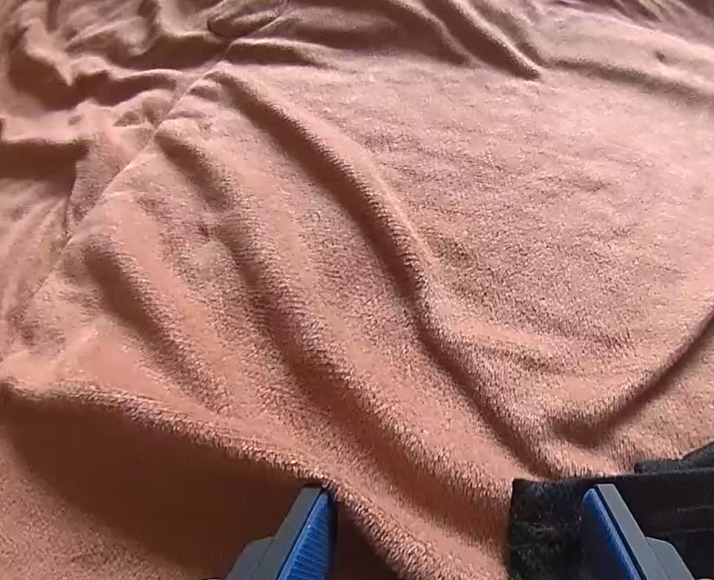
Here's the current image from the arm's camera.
**How far off is the spot at (155, 445) from whoever took this picture? Report lengths in inches. A rough figure will do. Reply in plain English.**
5 inches.

**Is it more than 3.5 inches from the camera to the spot at (644, 312)? Return a boolean.**
True

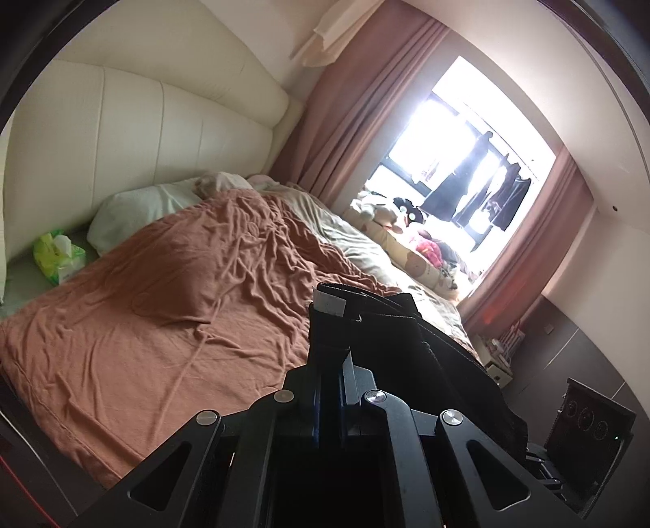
**How far off is the spot at (408, 234) from whoever took this picture? Report lengths in inches. A rough figure will do. Reply in plain English.**
75 inches.

**Is it more than 50 inches from the camera to the spot at (282, 332)? Return a boolean.**
False

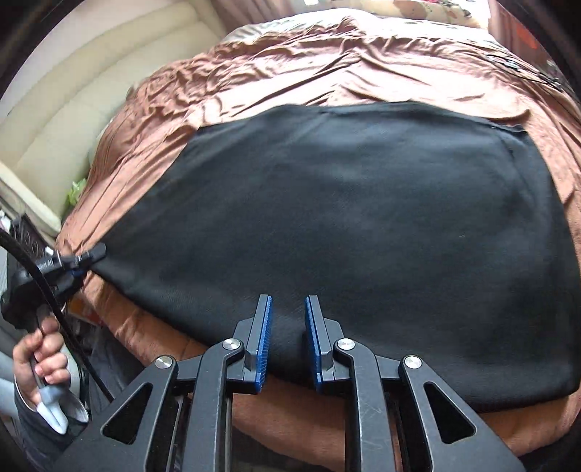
**How far off is the spot at (258, 265) from whoever took this picture? Report lengths in inches. A rough figure will do. Reply in plain English.**
6 inches.

**Is it more than 4 inches from the camera to the spot at (280, 121)? Return a boolean.**
True

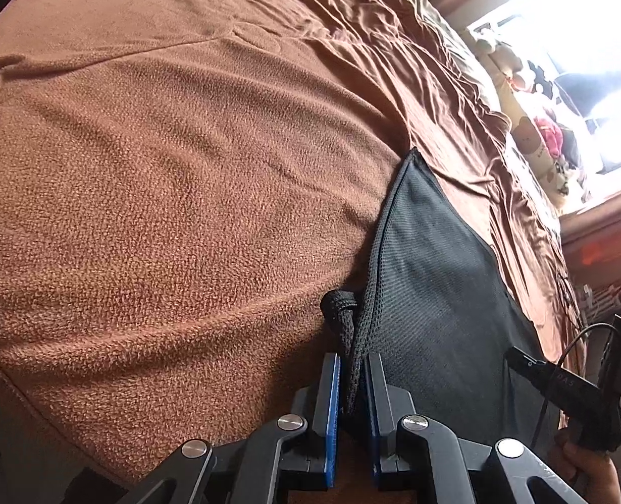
**How far off is the spot at (559, 242) from whoever took this picture? Report lengths in inches. A rough figure will do. Reply in plain English.**
44 inches.

**Is it more than 36 inches from the camera to the spot at (422, 71)? Return a boolean.**
False

